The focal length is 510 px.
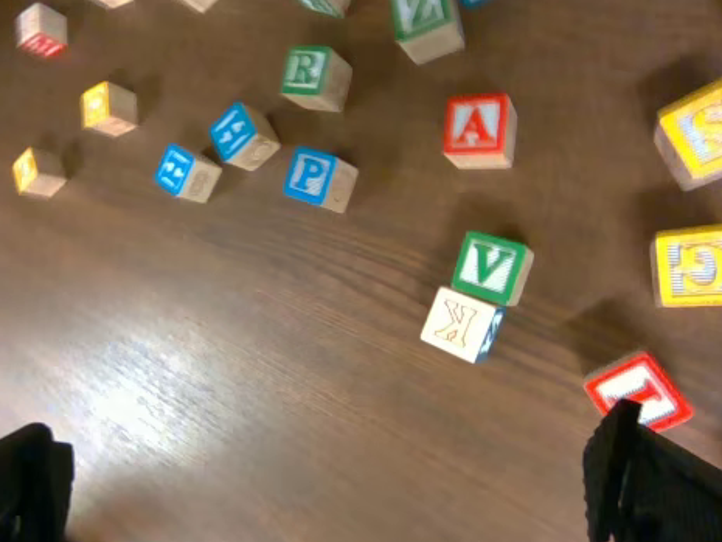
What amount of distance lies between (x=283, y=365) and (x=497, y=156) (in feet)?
0.618

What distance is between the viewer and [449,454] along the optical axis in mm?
292

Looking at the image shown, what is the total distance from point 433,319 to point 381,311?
5.1 centimetres

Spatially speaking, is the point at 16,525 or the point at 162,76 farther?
the point at 162,76

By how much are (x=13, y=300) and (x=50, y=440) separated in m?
0.493

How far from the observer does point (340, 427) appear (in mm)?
321

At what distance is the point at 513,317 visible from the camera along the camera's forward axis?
283 millimetres

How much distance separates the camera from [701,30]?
0.256m

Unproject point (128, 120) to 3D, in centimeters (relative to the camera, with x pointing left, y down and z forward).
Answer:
(19.5, -12.6, 40.1)

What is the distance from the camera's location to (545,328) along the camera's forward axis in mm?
276

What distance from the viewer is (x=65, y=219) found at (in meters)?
0.444

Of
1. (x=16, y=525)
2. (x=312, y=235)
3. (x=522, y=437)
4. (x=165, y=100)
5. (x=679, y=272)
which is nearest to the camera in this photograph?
(x=16, y=525)

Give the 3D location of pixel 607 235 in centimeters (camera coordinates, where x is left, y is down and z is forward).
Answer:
(-12.2, -1.8, 26.7)

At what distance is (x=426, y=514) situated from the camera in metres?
0.296

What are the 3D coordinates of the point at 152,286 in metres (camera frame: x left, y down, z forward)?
(0.170, 0.013, 0.394)

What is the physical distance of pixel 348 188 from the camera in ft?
1.052

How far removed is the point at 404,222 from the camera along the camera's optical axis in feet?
1.018

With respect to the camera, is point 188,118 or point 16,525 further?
point 188,118

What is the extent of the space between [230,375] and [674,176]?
289 millimetres

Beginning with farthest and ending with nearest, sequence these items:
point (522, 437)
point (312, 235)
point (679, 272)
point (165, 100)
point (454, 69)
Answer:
point (165, 100) → point (312, 235) → point (454, 69) → point (522, 437) → point (679, 272)

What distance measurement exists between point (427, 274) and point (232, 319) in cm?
14.8

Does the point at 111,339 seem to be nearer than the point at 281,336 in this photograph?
No

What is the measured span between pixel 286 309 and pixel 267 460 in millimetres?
105
